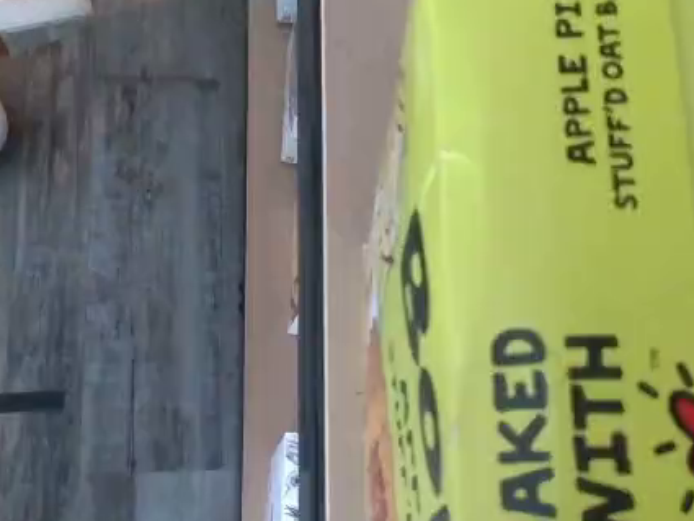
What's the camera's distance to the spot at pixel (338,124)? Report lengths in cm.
~30.1 centimetres

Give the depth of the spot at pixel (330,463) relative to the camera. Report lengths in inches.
~10.6 inches

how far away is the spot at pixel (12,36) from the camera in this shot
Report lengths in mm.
~923 millimetres

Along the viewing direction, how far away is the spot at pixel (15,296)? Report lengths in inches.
~39.1 inches

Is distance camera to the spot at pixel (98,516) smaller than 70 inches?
Yes

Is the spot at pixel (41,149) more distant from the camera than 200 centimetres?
No

